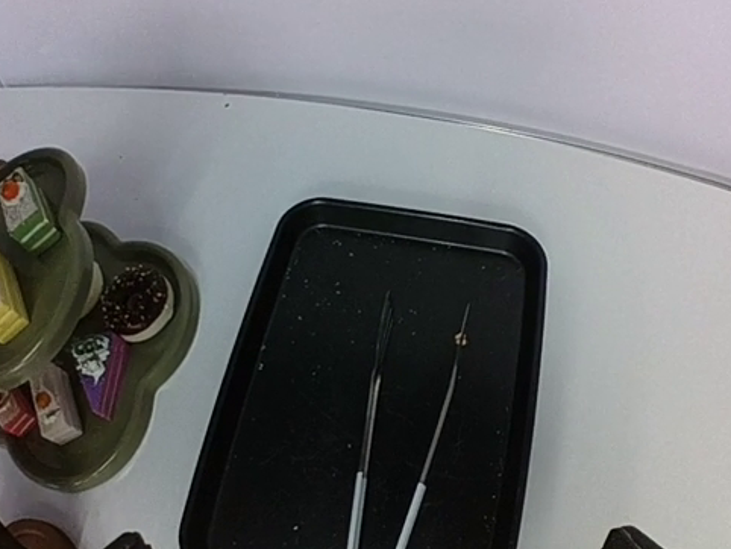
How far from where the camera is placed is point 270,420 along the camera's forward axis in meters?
0.40

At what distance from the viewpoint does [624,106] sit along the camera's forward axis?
19.51 inches

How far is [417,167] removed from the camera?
0.52 meters

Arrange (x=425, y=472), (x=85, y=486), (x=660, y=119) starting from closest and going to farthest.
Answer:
(x=425, y=472) < (x=85, y=486) < (x=660, y=119)

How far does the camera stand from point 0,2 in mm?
559

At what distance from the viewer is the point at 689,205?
0.48 meters

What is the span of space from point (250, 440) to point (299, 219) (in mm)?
204

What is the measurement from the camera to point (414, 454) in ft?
1.24

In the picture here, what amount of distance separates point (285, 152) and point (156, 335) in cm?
23.6

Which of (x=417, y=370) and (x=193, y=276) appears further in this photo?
(x=193, y=276)

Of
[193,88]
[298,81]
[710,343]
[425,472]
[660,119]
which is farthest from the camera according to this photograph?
[193,88]

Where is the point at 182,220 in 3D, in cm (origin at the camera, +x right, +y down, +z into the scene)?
(-18.7, -5.6, 51.0)

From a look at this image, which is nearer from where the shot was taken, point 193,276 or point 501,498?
point 501,498

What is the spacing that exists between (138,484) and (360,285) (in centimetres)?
25.6

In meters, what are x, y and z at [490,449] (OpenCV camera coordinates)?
(0.096, 0.134, 0.376)

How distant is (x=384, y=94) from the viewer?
58.4 centimetres

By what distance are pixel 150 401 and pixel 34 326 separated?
140 millimetres

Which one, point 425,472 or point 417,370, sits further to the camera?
point 417,370

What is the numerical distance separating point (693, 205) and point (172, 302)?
531 millimetres

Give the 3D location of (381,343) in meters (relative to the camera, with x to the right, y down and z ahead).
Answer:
(0.013, 0.057, 0.426)

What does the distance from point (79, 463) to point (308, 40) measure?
0.48 m

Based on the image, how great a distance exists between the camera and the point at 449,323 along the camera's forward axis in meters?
0.43

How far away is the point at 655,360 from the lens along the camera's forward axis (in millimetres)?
399
